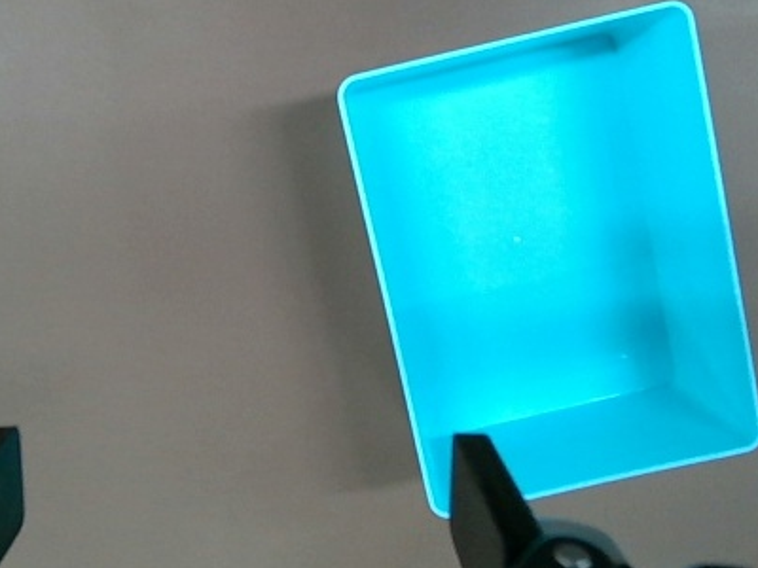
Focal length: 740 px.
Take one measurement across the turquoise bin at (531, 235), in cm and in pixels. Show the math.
True span: about 25.5 cm
Edges: (383, 297), (729, 222)
Apparent span = sqrt((729 - 383)^2 + (297 - 222)^2) = 354 px
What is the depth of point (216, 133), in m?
0.59
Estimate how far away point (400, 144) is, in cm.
58.5
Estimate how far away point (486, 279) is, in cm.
59.7
